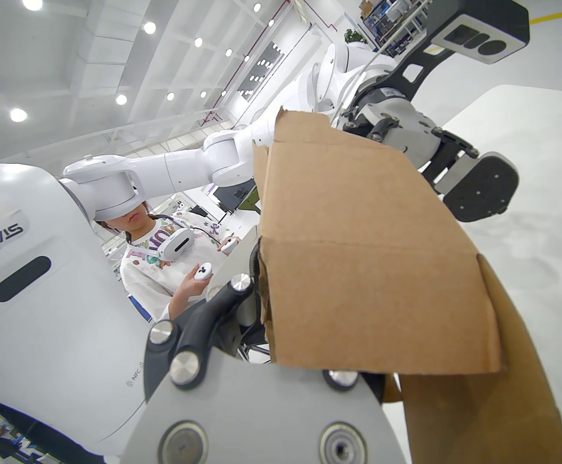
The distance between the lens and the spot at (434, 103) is 60.3 inches.
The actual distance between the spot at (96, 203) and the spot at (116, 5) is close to 192.8 inches.
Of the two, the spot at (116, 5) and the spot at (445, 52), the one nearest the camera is the spot at (445, 52).
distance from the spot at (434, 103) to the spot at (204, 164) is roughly 75.5 inches
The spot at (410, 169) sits 4.3 inches from the camera.
